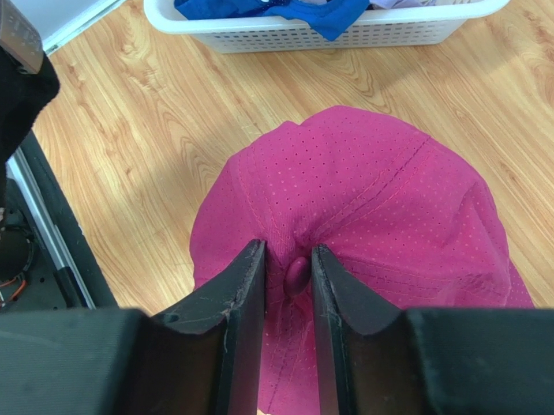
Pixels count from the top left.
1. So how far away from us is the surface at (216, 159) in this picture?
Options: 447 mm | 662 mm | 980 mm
447 mm
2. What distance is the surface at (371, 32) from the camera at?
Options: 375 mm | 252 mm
375 mm
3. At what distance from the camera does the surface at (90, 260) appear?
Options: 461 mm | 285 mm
461 mm
